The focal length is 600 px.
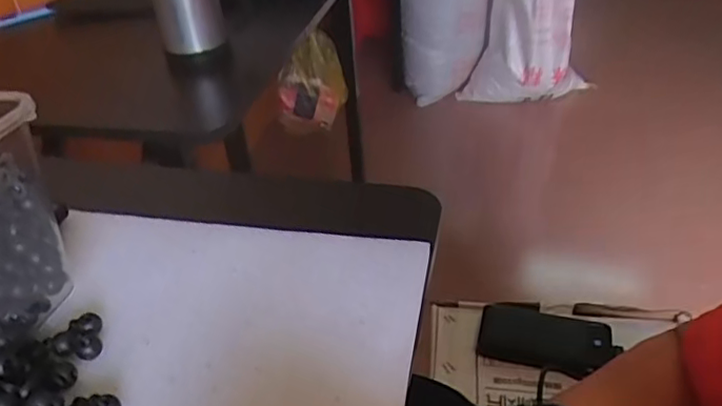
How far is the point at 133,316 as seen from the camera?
401mm

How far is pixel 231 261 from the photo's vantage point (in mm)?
435

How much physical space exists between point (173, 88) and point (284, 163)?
678 millimetres

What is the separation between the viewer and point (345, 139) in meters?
1.372

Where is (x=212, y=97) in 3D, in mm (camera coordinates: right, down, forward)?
(-195, -139, 782)

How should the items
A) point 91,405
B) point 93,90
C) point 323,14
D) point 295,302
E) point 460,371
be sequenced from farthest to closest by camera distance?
point 323,14 > point 93,90 > point 460,371 > point 295,302 > point 91,405

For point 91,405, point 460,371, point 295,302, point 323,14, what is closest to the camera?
point 91,405

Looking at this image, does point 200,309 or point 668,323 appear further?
point 668,323

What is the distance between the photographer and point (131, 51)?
2.698ft

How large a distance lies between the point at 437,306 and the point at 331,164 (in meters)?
0.681

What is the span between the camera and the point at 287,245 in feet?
1.465

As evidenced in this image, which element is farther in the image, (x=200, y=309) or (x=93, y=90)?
(x=93, y=90)

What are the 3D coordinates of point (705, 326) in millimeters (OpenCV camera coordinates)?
(203, 73, 350)

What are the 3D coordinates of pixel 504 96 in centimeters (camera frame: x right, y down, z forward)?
(50.3, -37.4, 208.5)

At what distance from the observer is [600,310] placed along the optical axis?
0.780m

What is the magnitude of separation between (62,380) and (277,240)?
170mm

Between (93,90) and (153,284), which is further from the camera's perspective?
(93,90)

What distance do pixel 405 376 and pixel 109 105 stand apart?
0.717 meters

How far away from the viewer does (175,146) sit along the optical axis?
2.080ft

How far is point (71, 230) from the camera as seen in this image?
474 mm

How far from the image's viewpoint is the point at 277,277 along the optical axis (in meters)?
0.416

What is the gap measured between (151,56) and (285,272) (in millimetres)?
499

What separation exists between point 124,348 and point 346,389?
5.77 inches
